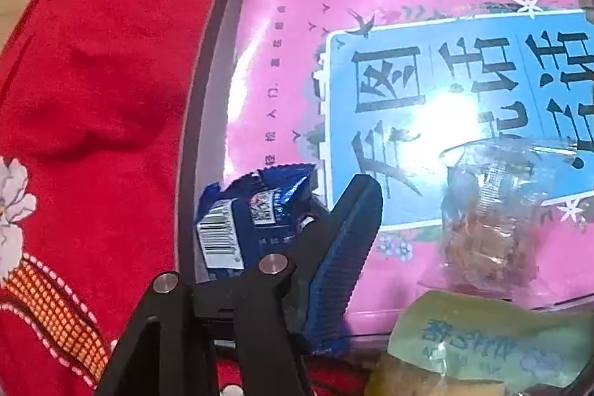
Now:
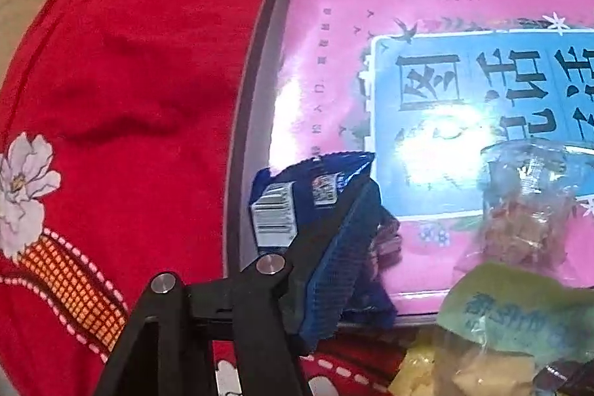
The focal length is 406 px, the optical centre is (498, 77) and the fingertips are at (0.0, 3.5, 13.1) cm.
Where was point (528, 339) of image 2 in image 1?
[496, 364]
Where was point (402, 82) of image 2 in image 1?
[358, 80]
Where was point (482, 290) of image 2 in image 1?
[436, 316]
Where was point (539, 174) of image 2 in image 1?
[501, 181]
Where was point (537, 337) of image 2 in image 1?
[507, 362]
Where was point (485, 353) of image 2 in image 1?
[445, 383]
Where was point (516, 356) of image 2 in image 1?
[483, 384]
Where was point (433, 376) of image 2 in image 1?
out of view
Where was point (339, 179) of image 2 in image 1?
[276, 196]
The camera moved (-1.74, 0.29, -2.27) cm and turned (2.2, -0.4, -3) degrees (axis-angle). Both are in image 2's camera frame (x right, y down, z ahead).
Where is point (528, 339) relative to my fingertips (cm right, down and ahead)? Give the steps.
Same point in image 1: (496, 364)
Lens distortion: too large to triangulate
Estimated depth ≈ 13.8 cm
Right of the camera ≈ 1.2 cm
Down from the camera ≈ 10.5 cm
Offset = (right, down, depth) - fingertips = (1.2, 10.5, 13.8) - (0.0, 3.5, 13.1) = (1.2, 7.0, 0.7) cm
Between the fingers? no
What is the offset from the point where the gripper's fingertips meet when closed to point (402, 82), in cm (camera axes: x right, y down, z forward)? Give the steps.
Same point in image 1: (358, 80)
Lens distortion: too large to triangulate
Estimated depth ≈ 22.9 cm
Right of the camera ≈ -5.6 cm
Down from the camera ≈ 0.3 cm
Offset = (right, down, depth) - fingertips = (-5.6, 0.3, 22.9) - (0.0, 3.5, 13.1) = (-5.6, -3.2, 9.8) cm
Between the fingers? no
